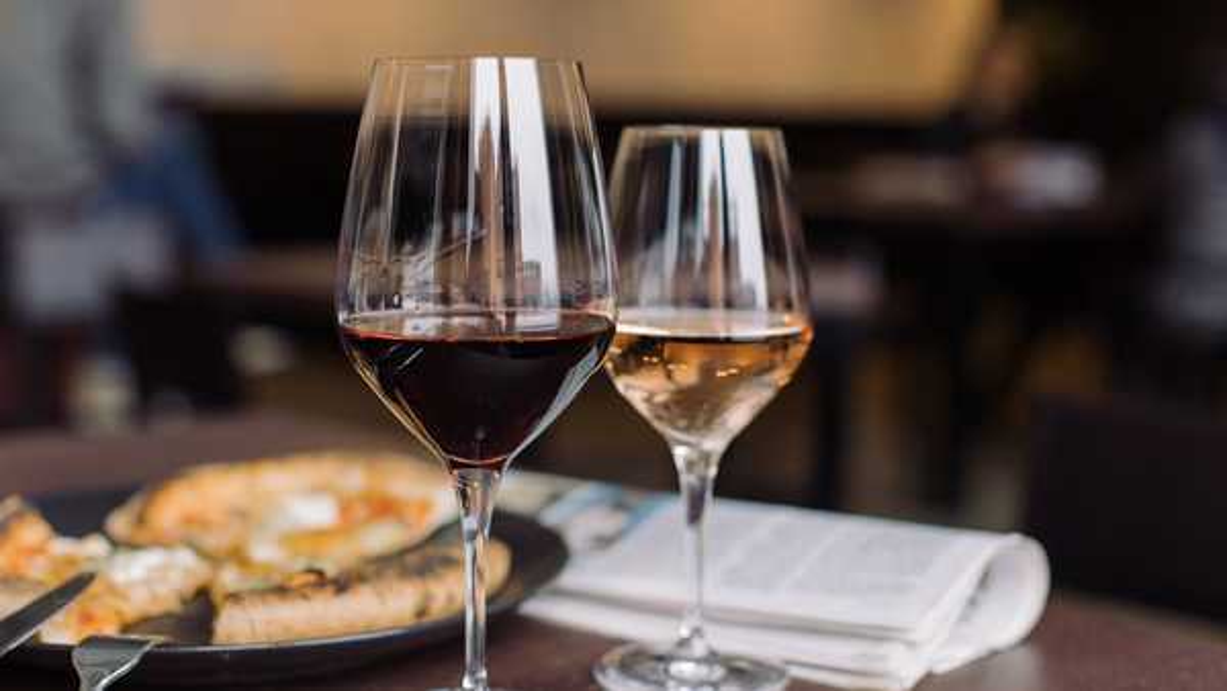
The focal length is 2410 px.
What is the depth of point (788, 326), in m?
0.959
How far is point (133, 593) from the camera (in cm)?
92.0
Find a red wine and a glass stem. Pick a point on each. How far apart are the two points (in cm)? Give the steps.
Red wine: pixel (477, 375), depth ≈ 84.9 cm
Glass stem: pixel (694, 544), depth ≈ 93.3 cm
Gap across the image ≈ 10.4 cm
Depth gap = 93.3 − 84.9 = 8.4 cm
Total distance = √(gap across the image² + depth gap²) = √(10.4² + 8.4²) = 13.4 cm
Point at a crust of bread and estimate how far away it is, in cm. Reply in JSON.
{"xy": [358, 597], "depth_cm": 91.5}
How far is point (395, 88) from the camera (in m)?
0.834
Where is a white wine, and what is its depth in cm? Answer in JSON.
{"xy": [704, 369], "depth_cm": 94.5}
